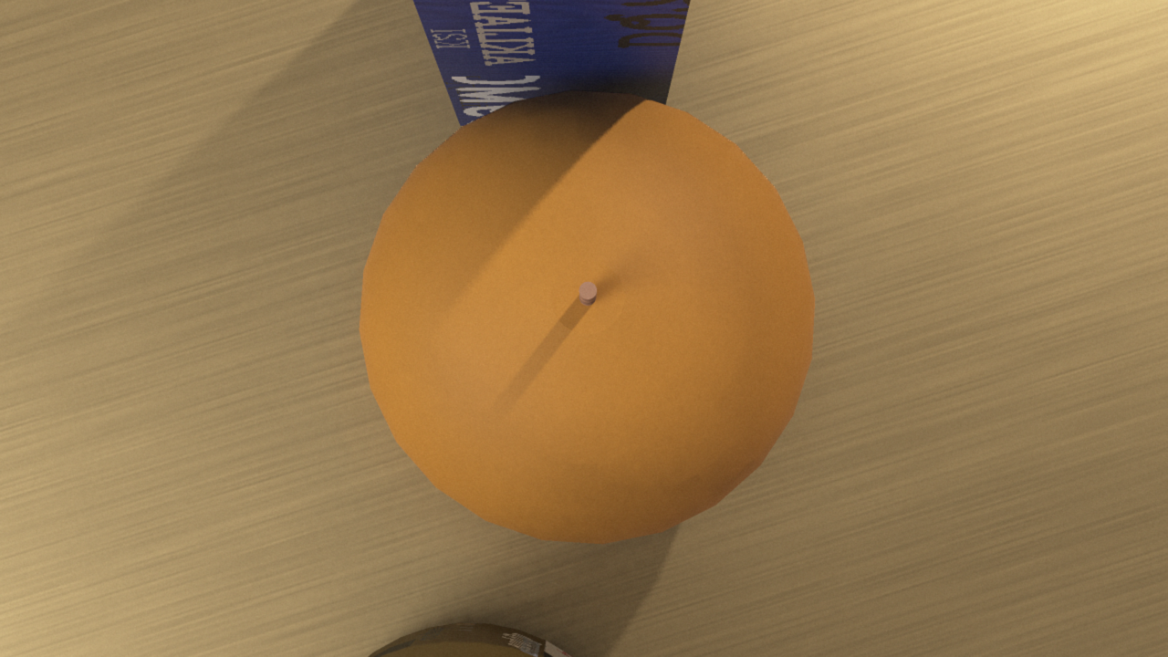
- So how far away from us is the surface at (639, 622) in this picture (cm)? Just the number.
= 30.9
- i need the depth for the surface at (668, 59)
Use cm. Just the number.
= 26.3
- Find out if the surface at (665, 154) is farther than 10 centimetres from the camera
Yes or no?
= yes
- I need to know which is nearer the camera, the surface at (705, 442) or the surface at (876, 127).
= surface at (705, 442)
- What's the depth to the surface at (627, 428) (cm)? Just the number.
= 24.6
- How far is the surface at (835, 136) from where the picture was taken (cm)? Just the number.
= 31.6
- Between the surface at (705, 442) and the surface at (627, 428), how far is it (cm)? Just the number.
= 1.4
